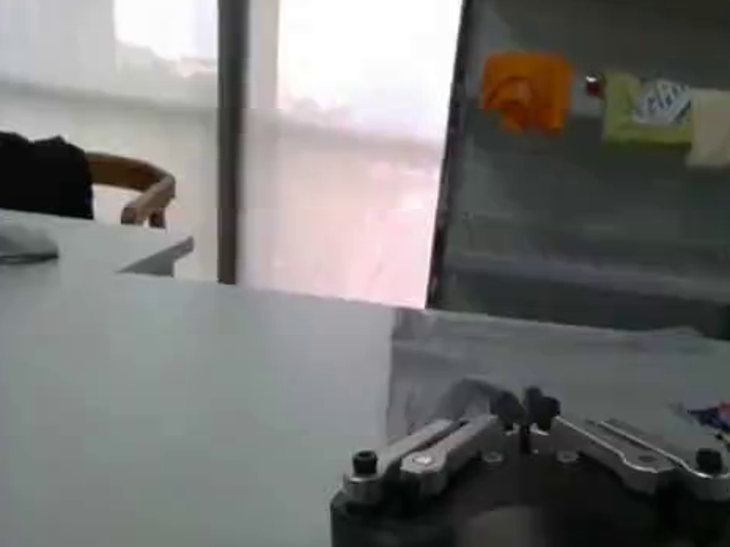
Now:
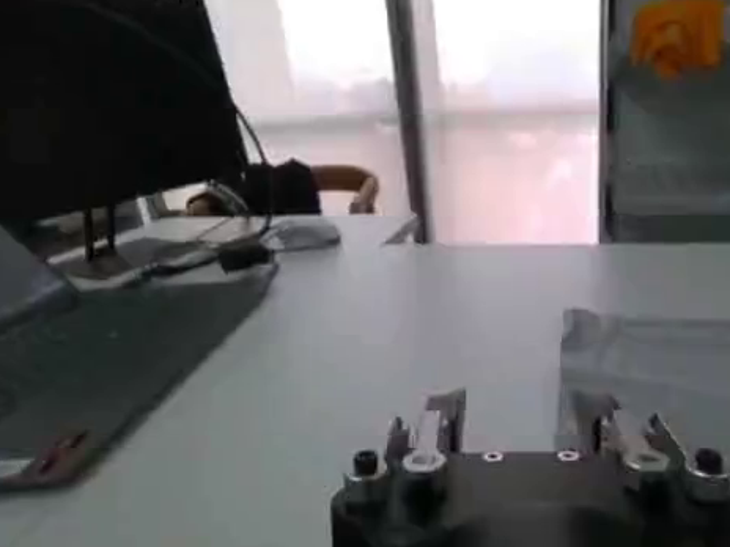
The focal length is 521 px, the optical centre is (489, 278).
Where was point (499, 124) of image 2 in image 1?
[336, 148]
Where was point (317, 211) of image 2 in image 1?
[77, 209]
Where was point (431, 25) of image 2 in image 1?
[272, 24]
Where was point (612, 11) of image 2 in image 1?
[468, 57]
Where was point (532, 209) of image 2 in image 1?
[361, 245]
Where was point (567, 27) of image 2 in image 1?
[421, 62]
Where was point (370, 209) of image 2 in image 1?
[155, 217]
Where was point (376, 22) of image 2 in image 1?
[204, 3]
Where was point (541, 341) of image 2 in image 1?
[286, 454]
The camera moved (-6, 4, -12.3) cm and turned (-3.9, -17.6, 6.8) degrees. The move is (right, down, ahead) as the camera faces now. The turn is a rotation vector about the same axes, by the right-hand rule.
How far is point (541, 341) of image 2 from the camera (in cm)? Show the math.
Match in image 1: (286, 454)
Lens distortion: small
Corrected for the turn = (286, 454) rotated by (3.9, 17.6, -6.8) degrees = (475, 418)
Shift in y = 418 - 341 = 77 px
Pixels from centre = 418 - 278 = 140 px
Depth = (focal length * move down - pixels from centre * move ahead) / shift = (521 * 4 - 140 * (-12.3)) / 77 = (2084 - (-1722)) / 77 = 3806 / 77 = 49.4 cm
